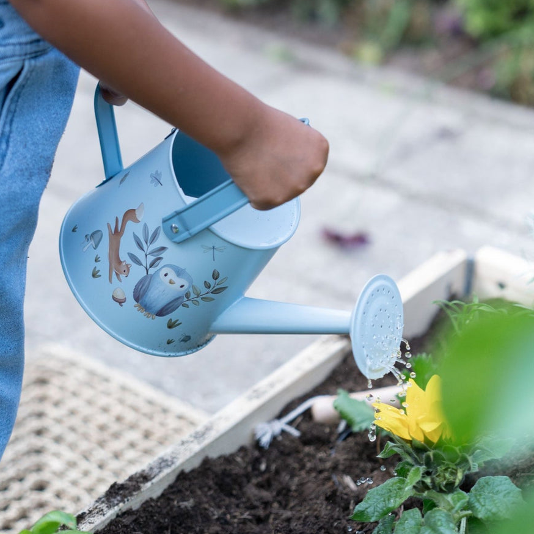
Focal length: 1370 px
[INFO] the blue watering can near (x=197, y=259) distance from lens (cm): 77.8
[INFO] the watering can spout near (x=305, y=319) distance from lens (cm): 79.0
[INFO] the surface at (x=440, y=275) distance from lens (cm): 112.4
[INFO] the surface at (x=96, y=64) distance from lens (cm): 67.8
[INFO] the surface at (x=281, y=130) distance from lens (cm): 72.3
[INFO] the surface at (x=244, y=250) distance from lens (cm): 77.6
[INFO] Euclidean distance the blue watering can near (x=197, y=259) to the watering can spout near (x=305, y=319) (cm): 7.3
